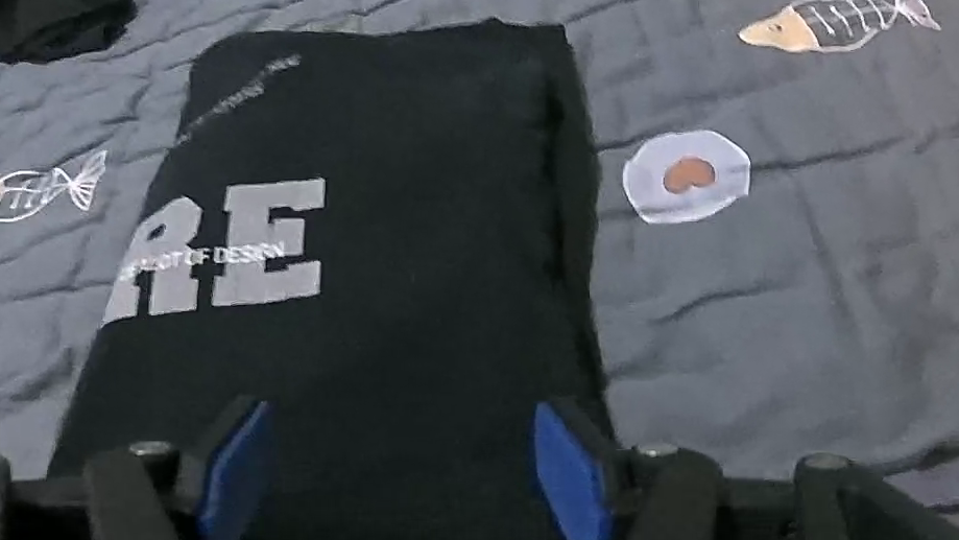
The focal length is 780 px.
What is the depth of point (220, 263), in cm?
36.1
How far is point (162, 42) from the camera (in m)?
0.607
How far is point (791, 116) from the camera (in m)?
0.383
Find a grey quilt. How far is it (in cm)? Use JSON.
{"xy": [886, 234], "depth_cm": 31.8}
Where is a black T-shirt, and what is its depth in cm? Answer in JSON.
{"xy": [364, 243], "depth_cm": 35.7}
